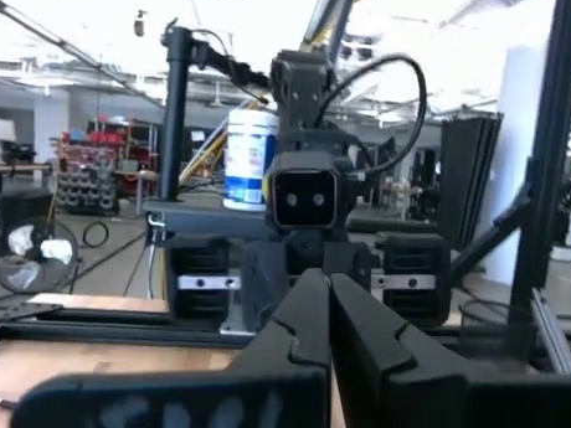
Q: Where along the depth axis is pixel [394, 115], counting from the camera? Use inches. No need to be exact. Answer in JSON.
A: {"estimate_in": 181}
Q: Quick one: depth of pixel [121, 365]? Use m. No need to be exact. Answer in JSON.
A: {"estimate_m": 0.49}
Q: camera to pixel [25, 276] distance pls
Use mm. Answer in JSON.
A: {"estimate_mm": 2711}
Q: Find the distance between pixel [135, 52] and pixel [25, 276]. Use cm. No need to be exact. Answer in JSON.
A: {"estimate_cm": 317}
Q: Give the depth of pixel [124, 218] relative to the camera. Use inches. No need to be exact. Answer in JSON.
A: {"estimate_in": 196}
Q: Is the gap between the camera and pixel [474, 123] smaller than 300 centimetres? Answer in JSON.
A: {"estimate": false}
